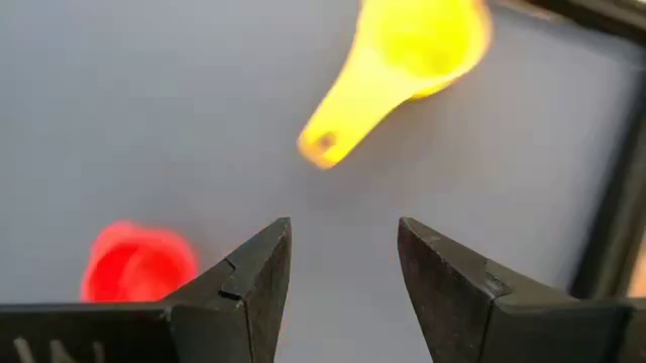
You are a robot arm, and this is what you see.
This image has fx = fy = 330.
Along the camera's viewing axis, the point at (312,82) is 24.5 centimetres out.
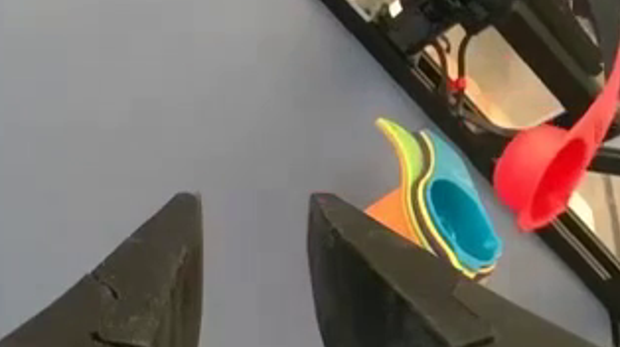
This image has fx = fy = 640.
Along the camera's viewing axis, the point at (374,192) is 53.1 centimetres out.
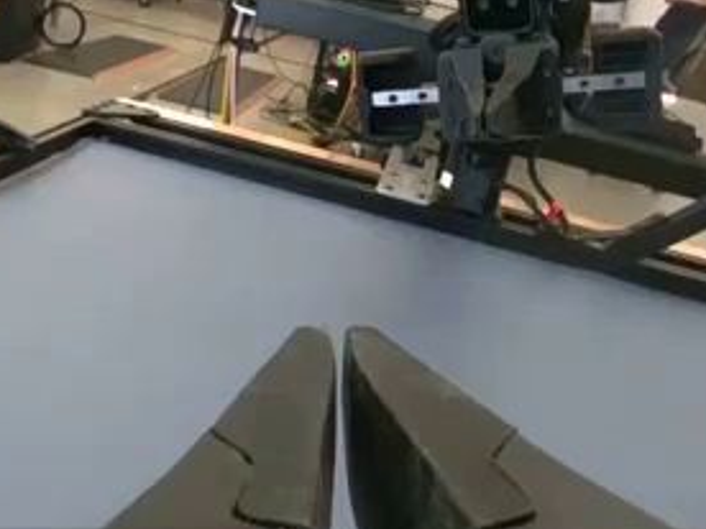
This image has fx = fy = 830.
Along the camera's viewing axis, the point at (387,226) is 74.6 centimetres out.
